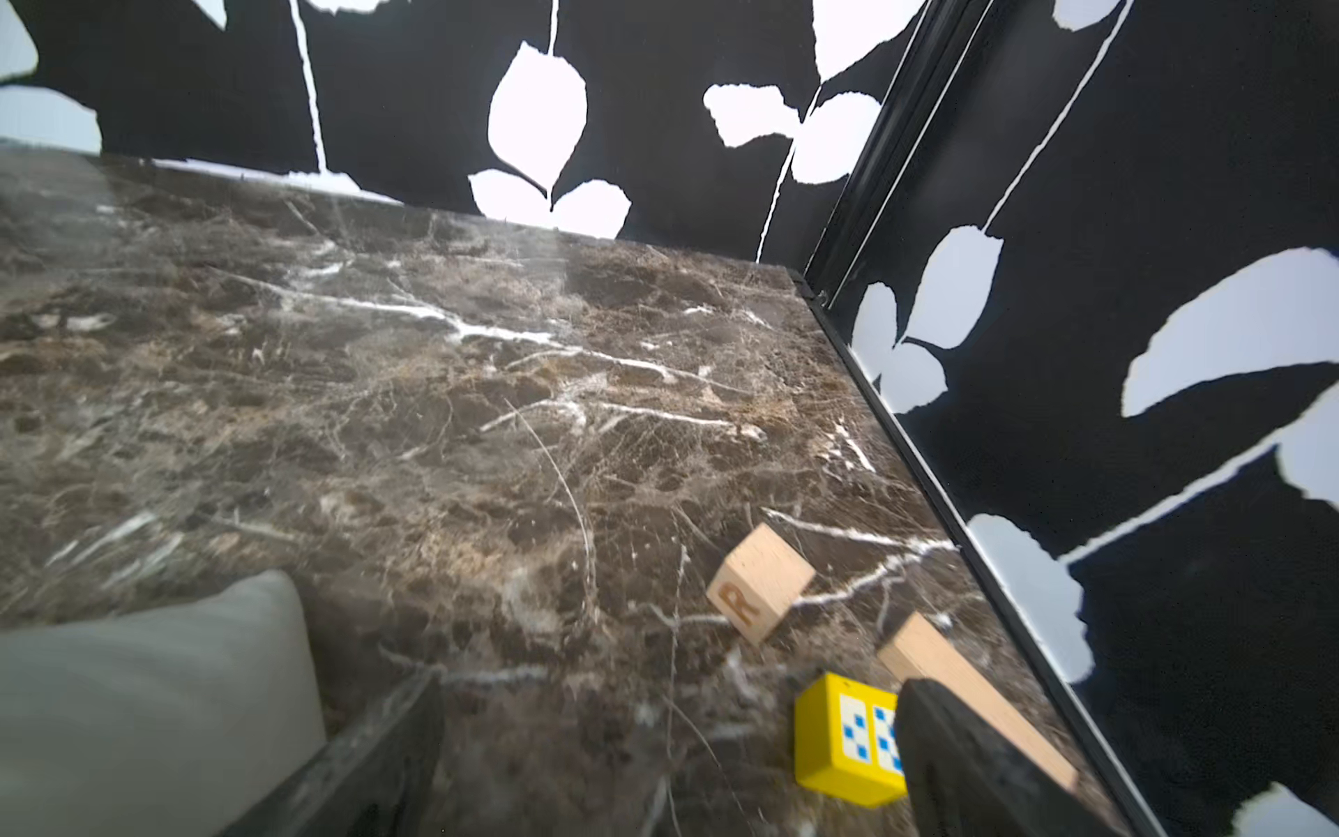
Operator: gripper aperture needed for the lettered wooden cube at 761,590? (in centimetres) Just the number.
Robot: 4.0
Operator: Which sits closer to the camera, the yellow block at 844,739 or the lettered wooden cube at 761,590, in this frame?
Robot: yellow block
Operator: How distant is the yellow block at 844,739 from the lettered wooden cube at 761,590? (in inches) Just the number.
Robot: 2.1
